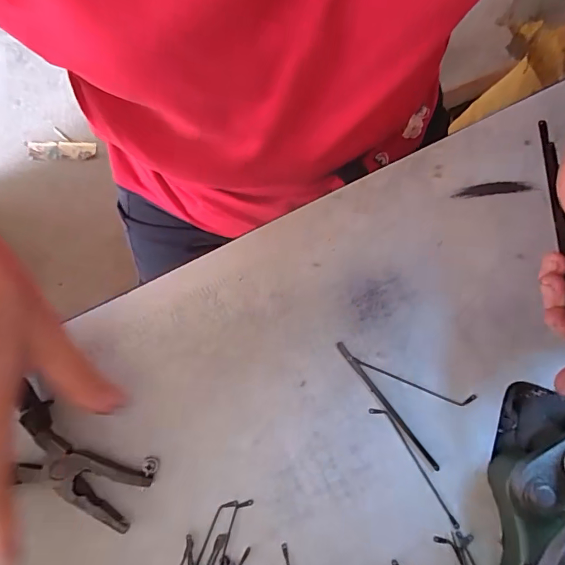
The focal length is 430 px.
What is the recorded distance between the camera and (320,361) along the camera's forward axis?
0.294 metres

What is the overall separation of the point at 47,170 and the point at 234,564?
3.690 ft

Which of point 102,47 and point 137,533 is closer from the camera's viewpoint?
point 102,47

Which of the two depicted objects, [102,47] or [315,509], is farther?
[315,509]

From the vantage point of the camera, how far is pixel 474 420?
0.286 meters

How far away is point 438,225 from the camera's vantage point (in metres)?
0.302

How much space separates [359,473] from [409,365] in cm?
7.6

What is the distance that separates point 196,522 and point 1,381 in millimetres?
145

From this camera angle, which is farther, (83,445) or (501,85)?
(501,85)

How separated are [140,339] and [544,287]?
253 mm

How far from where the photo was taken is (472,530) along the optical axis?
0.903 ft

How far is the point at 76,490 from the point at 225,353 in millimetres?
120

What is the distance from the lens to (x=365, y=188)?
307 mm

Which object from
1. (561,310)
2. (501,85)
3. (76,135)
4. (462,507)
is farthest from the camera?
(76,135)

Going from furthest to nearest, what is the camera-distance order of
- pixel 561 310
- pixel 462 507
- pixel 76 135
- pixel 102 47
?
pixel 76 135 > pixel 462 507 > pixel 561 310 > pixel 102 47

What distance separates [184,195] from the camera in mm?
385

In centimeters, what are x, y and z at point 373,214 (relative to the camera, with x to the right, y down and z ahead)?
(6.5, -4.9, 30.5)

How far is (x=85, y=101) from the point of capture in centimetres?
33.7

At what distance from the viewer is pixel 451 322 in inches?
11.57

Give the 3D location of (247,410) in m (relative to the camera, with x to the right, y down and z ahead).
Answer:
(-0.023, 0.083, 0.291)

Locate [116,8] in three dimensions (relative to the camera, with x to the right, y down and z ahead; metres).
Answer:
(-0.074, -0.123, 0.188)

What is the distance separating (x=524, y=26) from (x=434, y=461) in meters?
0.440

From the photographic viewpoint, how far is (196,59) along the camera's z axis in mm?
215
